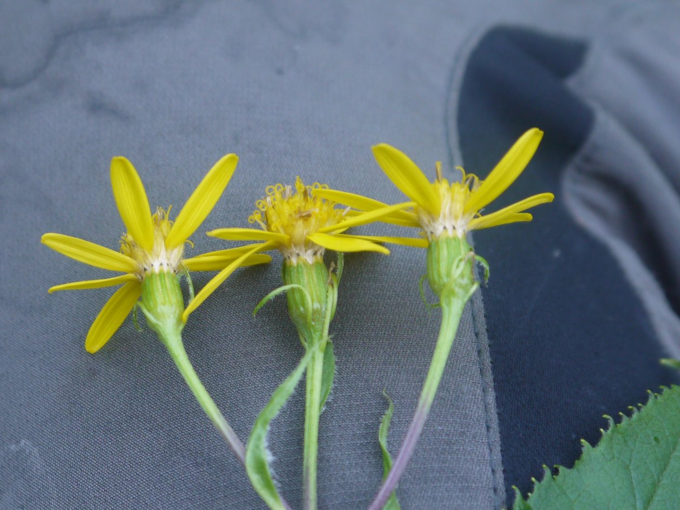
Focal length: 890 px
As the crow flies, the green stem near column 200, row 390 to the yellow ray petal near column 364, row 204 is 29 mm.
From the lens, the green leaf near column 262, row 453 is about 94 mm away.
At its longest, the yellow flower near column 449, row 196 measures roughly 28 mm.
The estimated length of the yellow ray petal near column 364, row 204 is 13 mm.
